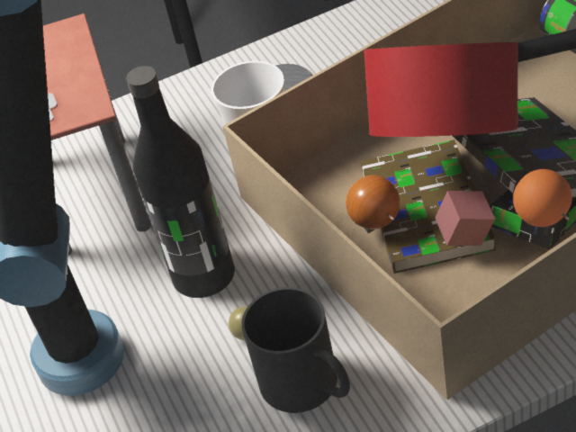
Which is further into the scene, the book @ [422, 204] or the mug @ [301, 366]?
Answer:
the book
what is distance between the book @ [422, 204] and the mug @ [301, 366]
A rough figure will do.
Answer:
roughly 0.3 metres
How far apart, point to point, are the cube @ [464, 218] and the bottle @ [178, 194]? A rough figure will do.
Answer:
roughly 0.3 metres
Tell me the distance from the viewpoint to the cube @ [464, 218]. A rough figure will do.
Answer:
roughly 1.2 metres
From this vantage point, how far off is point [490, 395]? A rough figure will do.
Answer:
roughly 1.2 metres
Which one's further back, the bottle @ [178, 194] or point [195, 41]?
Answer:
point [195, 41]
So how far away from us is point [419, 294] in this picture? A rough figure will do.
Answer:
roughly 1.3 metres
